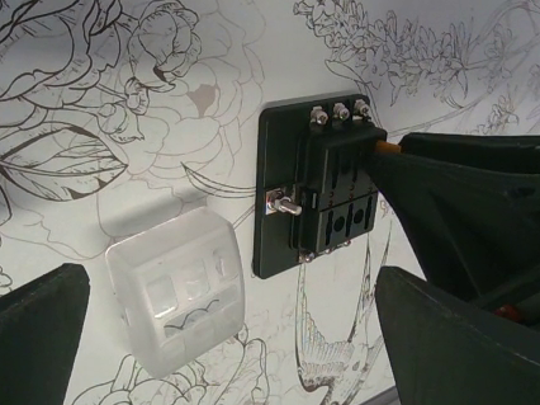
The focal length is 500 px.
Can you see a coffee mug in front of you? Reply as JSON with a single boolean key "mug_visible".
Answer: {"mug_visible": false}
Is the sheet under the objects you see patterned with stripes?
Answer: No, the sheet is decorated with line drawings of flowers and leaves, not stripes.
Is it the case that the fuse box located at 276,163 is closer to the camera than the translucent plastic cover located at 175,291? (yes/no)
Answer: no
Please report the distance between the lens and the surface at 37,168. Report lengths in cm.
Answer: ~16 cm
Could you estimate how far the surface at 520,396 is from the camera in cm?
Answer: ~8 cm
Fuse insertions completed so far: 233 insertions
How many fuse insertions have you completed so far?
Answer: I have completed 233 insertions so far.
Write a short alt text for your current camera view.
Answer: A robot gripper reaches toward a black terminal block with metal studs, with a clear plastic cover lying nearby.
